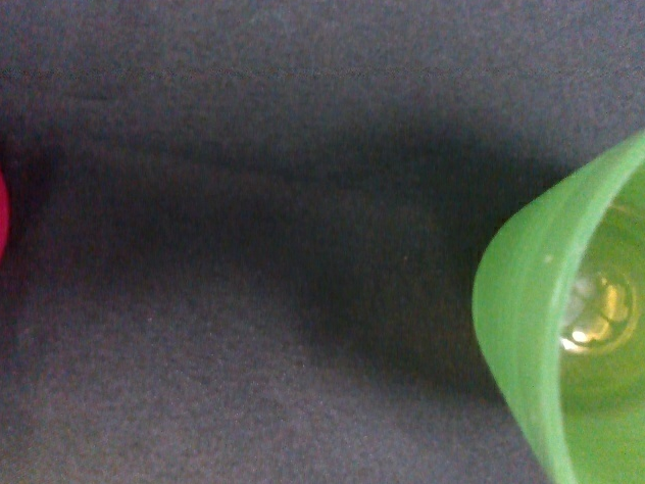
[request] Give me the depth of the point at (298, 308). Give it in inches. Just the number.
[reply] 6
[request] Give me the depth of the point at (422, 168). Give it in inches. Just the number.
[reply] 6
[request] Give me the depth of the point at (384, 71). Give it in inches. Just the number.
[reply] 6
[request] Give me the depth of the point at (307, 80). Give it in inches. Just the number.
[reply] 6
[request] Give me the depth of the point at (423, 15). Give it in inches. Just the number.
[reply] 6
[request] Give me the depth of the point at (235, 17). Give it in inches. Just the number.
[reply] 6
